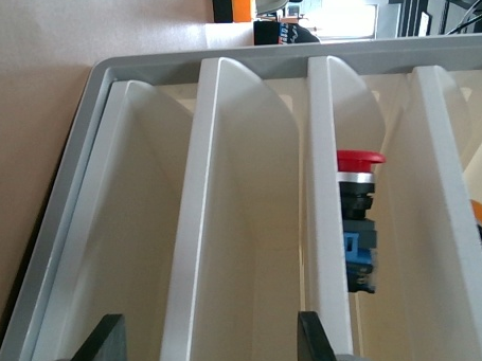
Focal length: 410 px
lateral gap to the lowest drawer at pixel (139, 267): left by 6 cm
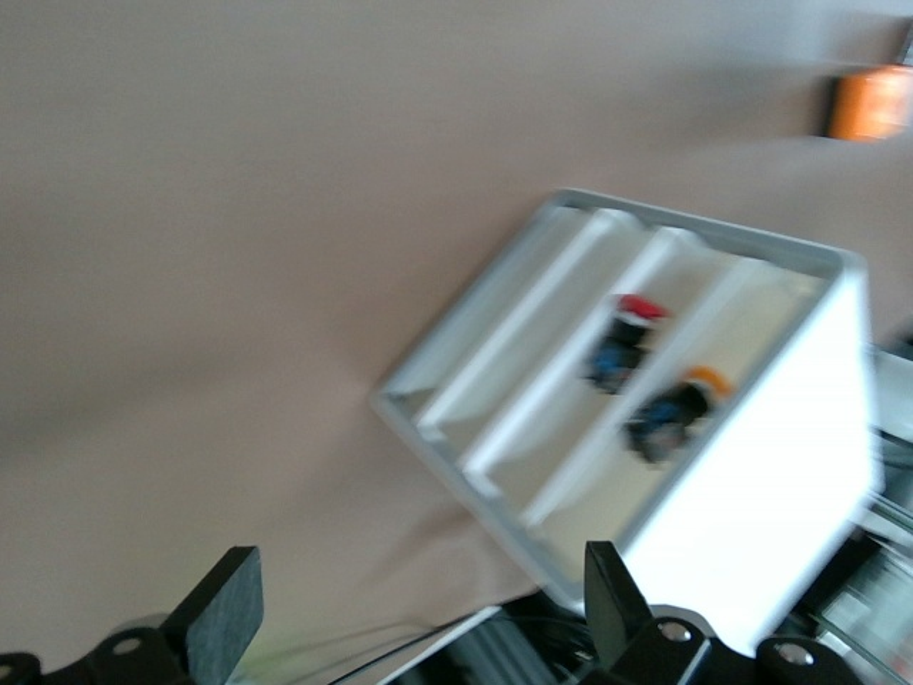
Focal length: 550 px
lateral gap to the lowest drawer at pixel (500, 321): right by 4 cm
